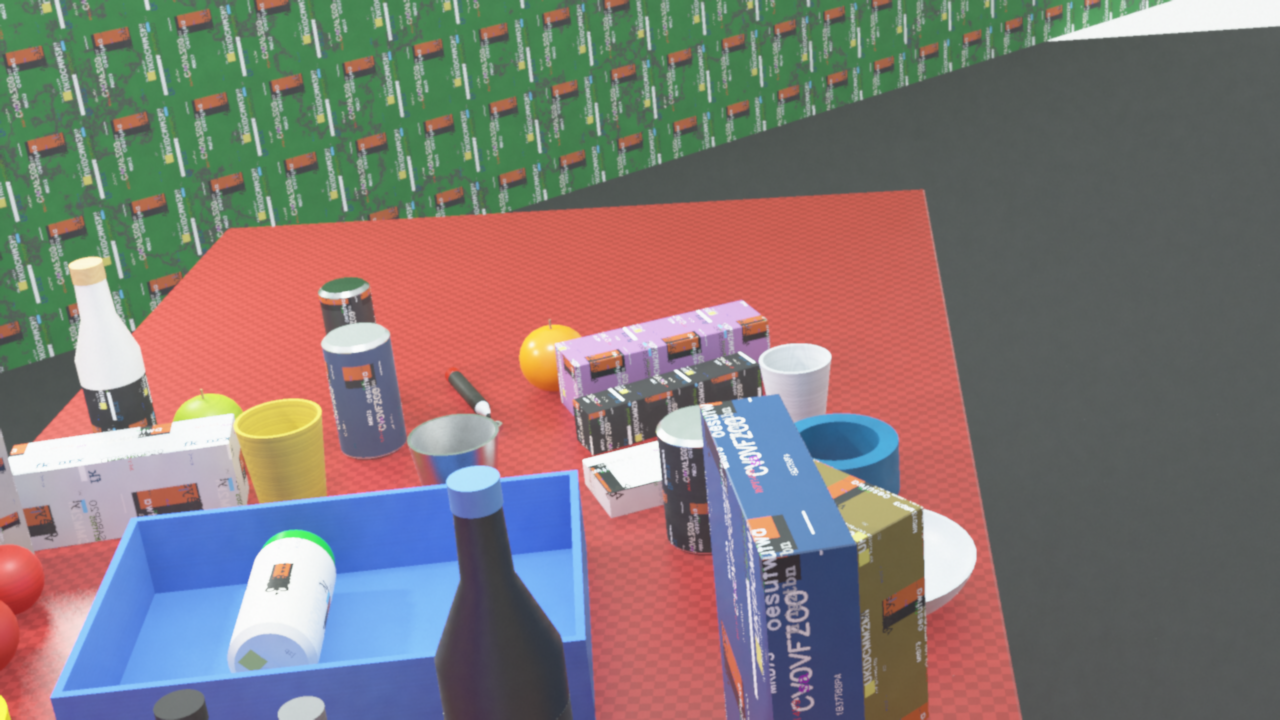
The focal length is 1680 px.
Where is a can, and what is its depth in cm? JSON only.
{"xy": [364, 391], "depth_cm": 161.6}
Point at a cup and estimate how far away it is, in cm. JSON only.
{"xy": [798, 378], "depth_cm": 156.4}
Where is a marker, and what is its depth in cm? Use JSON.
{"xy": [468, 392], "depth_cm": 173.6}
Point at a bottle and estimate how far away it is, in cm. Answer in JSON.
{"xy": [495, 620], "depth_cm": 95.4}
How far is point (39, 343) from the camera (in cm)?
384.9
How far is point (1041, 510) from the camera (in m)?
2.83
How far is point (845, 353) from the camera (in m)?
1.78
